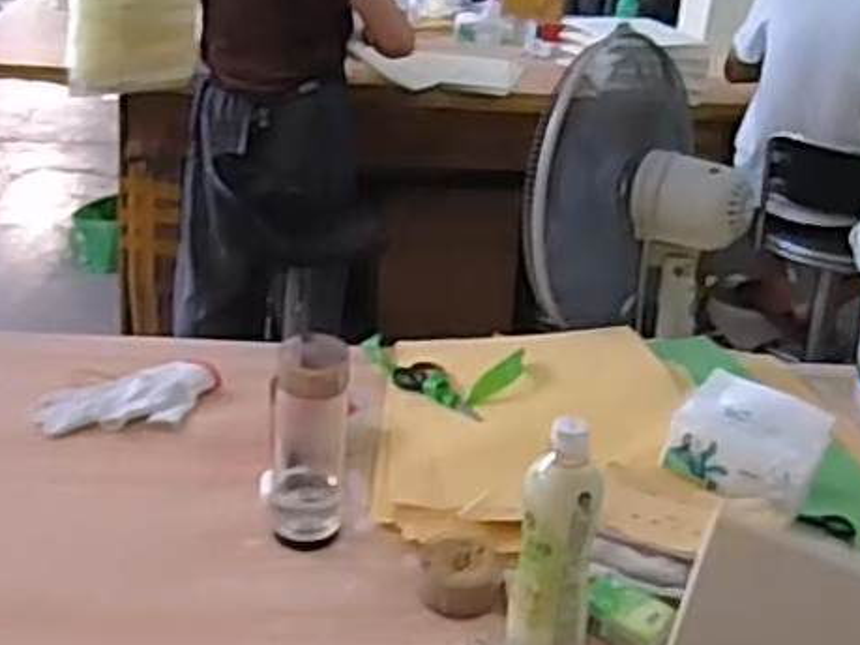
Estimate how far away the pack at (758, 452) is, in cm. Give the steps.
Endpoints: (676, 410), (815, 473)
Physical size ≈ 16.1 cm
Size in the image = √((815 - 676)² + (473 - 410)²) = 153 px
Focal length ≈ 1130 px
Distance = focal length × physical size / size in the image = 1130 × 16.1 / 153 = 118.9 cm
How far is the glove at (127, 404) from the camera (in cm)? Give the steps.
Endpoints: (36, 428), (221, 379)
Physical size ≈ 21.7 cm
Size in the image = √((221 - 36)² + (428 - 379)²) = 191 px
Distance = focal length × physical size / size in the image = 1130 × 21.7 / 191 = 128.4 cm
